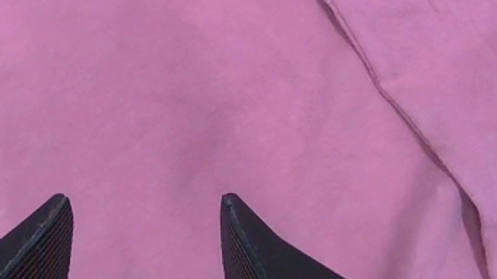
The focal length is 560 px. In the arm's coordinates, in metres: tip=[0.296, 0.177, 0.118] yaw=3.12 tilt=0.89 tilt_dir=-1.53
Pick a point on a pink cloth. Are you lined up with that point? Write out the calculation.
Pink cloth: pixel (141, 2)
Going straight down, the gripper lands at: (169, 182)
Offset right in the image ≈ -0.012 m
Offset up in the image ≈ 0.080 m
Image right, in the arm's axes = (cos(yaw), sin(yaw)) = (cos(3.12), sin(3.12)) = (-1.000, 0.022)
Image up, in the arm's axes = (-sin(yaw), cos(yaw)) = (-0.022, -1.000)
Move = offset right · image right + offset up · image up = -0.012 · (-1.000, 0.022) + 0.080 · (-0.022, -1.000) = (0.010, -0.080) m
Goal = tip + move = (0.296, 0.177) + (0.010, -0.080) = (0.306, 0.097) m
Distance to move = √(0.010² + (-0.080)²) = 0.081 m
Lined up (within 0.02 m)? 0.081 ≥ 0.02, so no
